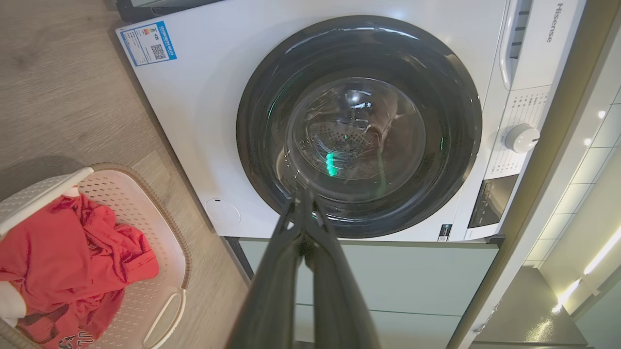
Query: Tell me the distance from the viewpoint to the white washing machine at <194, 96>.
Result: 51.0 cm
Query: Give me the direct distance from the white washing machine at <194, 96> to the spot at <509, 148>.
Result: 66.9 cm
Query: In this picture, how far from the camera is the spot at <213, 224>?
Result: 75.3 cm
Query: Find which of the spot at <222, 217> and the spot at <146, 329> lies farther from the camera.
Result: The spot at <222, 217>
